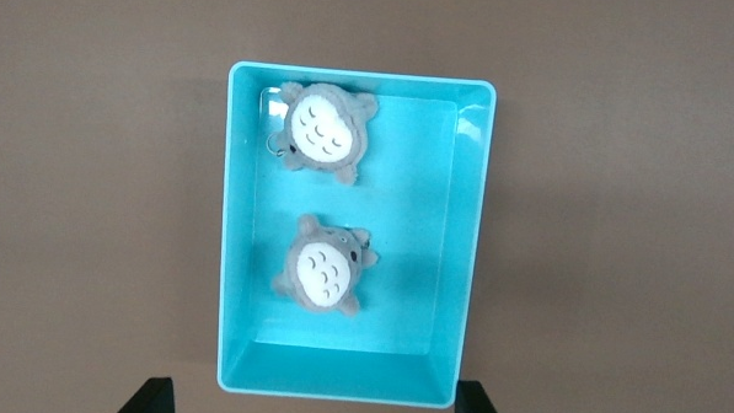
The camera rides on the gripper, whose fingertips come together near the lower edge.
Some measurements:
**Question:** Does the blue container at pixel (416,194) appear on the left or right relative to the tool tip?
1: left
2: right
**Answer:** 2

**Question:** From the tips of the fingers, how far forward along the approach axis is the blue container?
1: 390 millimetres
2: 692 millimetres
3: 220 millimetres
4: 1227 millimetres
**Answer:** 1

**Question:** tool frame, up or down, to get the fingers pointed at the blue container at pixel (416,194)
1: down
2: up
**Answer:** 2

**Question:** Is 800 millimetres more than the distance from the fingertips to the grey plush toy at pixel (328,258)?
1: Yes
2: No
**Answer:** 1

